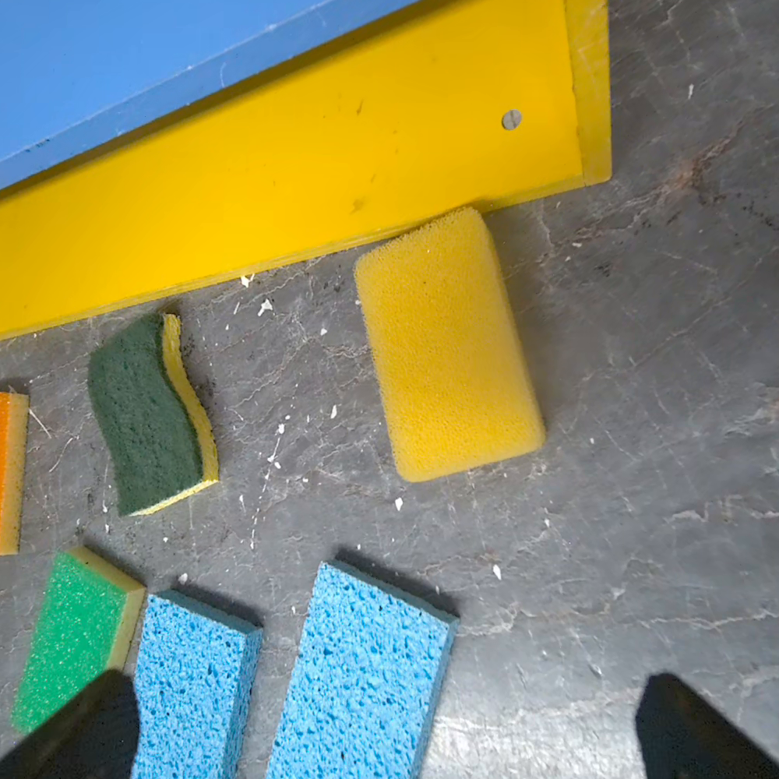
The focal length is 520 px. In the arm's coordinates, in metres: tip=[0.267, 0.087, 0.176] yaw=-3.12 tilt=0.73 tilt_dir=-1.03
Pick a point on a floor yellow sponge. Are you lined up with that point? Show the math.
Floor yellow sponge: at (449, 350)
Going straight down, the gripper lands at: (541, 565)
Error right in the picture: about -0.036 m
Error up in the picture: about 0.094 m
Picture right, in the arm's axes = (cos(yaw), sin(yaw)) = (cos(-3.12), sin(-3.12)) = (-1.000, -0.022)
Picture up, in the arm's axes = (-sin(yaw), cos(yaw)) = (0.022, -1.000)
Move = error right * picture right + error up * picture up = -0.036 * (-1.000, -0.022) + 0.094 * (0.022, -1.000) = (0.038, -0.093) m
Goal = tip + move = (0.267, 0.087) + (0.038, -0.093) = (0.305, -0.006) m
Length of the move = sqrt(0.038^2 + (-0.093)^2) = 0.100 m
Lined up (within 0.02 m)? 0.100 >= 0.02, so no
